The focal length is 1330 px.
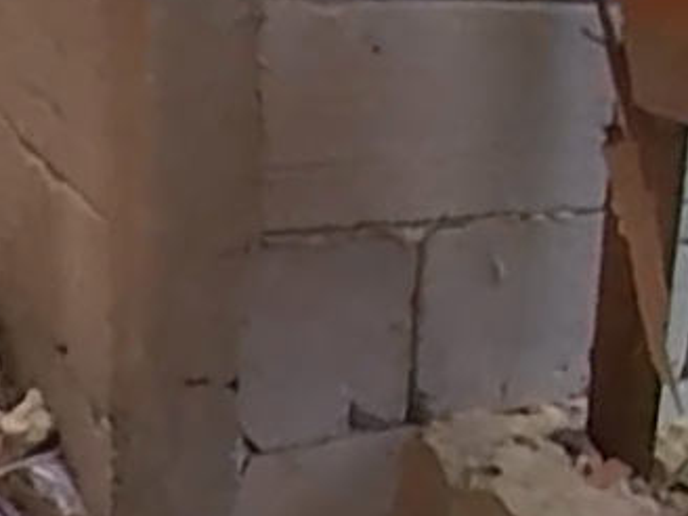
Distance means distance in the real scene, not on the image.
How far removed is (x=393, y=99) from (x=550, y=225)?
0.222m

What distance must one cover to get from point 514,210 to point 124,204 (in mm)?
365

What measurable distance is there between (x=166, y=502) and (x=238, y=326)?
0.593 feet

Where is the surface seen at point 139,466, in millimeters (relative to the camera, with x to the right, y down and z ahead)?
(-189, 194, 1243)

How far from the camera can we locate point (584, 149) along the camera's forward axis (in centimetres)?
125.9

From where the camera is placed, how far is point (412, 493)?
1.307m

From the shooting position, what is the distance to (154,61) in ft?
3.624

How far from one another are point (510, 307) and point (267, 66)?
37.0 centimetres

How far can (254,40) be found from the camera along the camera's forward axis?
1090mm

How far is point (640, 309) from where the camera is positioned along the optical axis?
1138 mm

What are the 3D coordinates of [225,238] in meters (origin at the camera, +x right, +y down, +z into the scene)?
(-0.102, -0.017, 1.163)

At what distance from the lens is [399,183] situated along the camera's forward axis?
121.7 cm

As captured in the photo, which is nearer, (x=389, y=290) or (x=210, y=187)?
(x=210, y=187)

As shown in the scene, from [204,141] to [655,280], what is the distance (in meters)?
0.401

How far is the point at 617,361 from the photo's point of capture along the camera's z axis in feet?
3.827

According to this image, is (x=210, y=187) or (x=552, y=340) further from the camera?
(x=552, y=340)

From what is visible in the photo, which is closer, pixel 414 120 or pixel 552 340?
pixel 414 120

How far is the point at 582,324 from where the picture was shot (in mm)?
1343

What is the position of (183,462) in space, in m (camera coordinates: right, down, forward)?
(-0.144, 0.184, 1.204)

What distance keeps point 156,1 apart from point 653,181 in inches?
16.98

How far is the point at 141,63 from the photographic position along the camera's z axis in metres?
1.121
